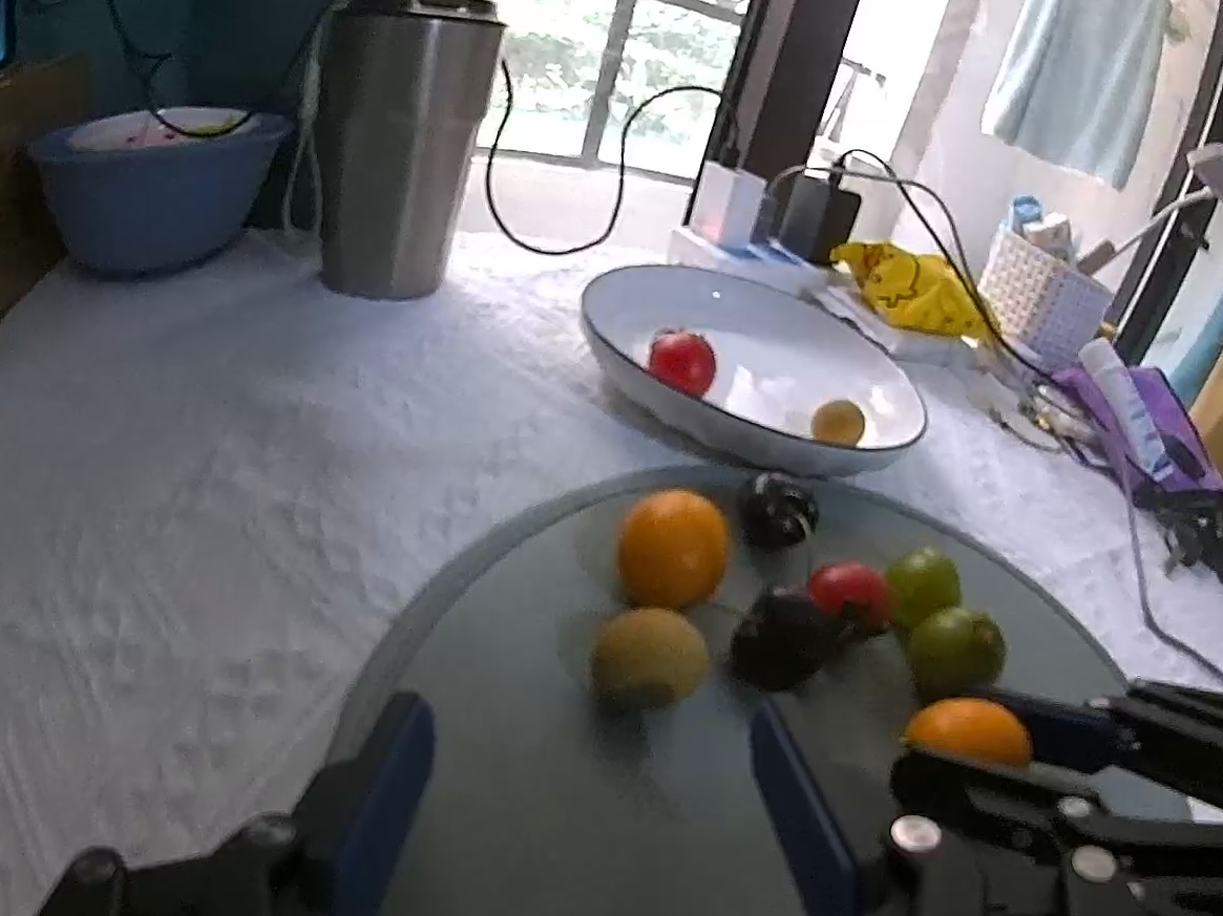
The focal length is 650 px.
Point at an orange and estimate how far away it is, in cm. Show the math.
Location: (675, 538)
Opposite edges: (618, 542), (727, 555)
Size in pixels = √((727 - 618)² + (555 - 542)²) = 110 px
Real size ≈ 3.1 cm
Distance from the camera = focal length · real size / size in pixels = 650 · 3.1 / 110 = 18.3 cm
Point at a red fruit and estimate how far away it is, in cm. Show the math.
Location: (681, 359)
Opposite edges: (651, 348), (715, 372)
Size in pixels = √((715 - 651)² + (372 - 348)²) = 68 px
Real size ≈ 2.8 cm
Distance from the camera = focal length · real size / size in pixels = 650 · 2.8 / 68 = 26.8 cm
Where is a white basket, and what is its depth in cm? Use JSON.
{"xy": [1049, 306], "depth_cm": 41.0}
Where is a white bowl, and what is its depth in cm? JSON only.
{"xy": [786, 359], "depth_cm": 34.0}
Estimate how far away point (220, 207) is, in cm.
26.8
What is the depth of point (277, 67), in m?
0.279
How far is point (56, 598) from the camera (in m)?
0.137
